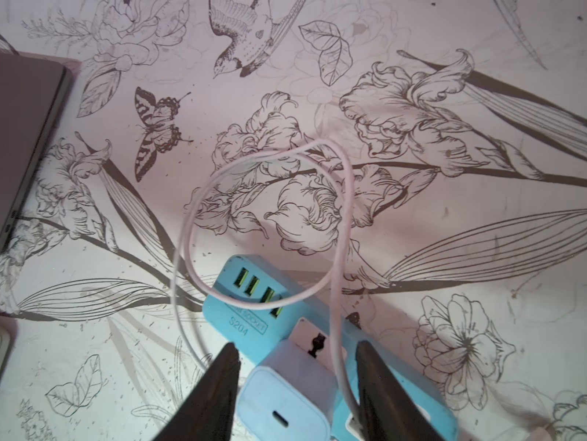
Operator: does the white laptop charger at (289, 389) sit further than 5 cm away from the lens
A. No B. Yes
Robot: B. Yes
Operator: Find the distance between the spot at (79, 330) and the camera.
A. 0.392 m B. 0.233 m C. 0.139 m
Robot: B. 0.233 m
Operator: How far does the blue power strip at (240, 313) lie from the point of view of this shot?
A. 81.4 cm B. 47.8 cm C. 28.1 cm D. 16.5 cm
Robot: D. 16.5 cm
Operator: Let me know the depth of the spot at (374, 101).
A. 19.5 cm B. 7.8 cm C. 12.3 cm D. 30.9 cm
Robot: A. 19.5 cm
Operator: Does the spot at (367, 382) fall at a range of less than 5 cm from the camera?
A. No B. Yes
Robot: A. No
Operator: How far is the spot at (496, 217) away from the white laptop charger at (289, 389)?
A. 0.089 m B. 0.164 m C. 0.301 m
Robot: B. 0.164 m
